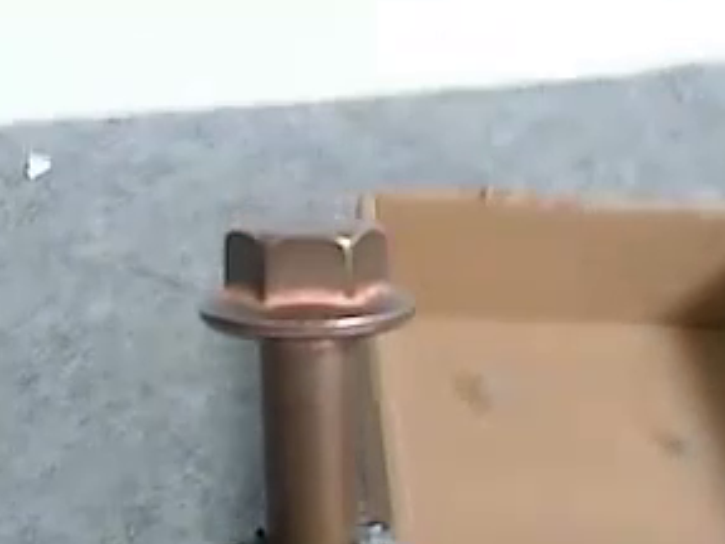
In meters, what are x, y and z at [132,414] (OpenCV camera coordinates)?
(-0.071, 0.044, 0.347)

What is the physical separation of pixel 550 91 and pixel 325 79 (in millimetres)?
106

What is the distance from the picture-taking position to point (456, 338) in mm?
388

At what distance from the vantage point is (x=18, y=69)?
0.453m

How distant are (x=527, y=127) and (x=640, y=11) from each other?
8.3cm

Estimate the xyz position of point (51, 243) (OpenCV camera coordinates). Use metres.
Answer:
(-0.111, -0.010, 0.407)

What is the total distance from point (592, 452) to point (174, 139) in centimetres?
21.7

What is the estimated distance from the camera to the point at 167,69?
18.64 inches

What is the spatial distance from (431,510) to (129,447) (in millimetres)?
93

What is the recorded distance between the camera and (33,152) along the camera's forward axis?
44.8cm

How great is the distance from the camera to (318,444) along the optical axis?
0.358 ft

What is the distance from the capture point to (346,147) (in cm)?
47.7

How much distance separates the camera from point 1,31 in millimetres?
442

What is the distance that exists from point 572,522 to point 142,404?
0.137m

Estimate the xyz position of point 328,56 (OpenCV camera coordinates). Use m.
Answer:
(-0.015, -0.090, 0.495)

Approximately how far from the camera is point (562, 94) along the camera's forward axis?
20.90 inches

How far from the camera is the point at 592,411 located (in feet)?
1.204
